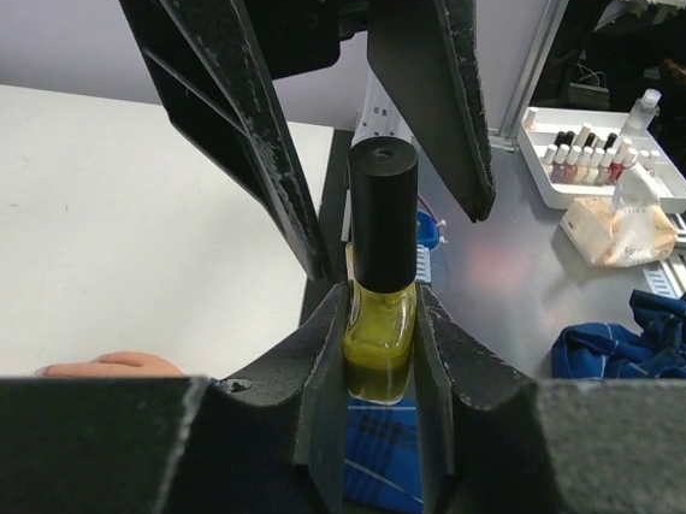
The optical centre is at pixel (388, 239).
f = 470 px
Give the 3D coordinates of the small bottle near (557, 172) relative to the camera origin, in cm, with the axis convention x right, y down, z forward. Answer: (29.5, -11.6, 81.9)
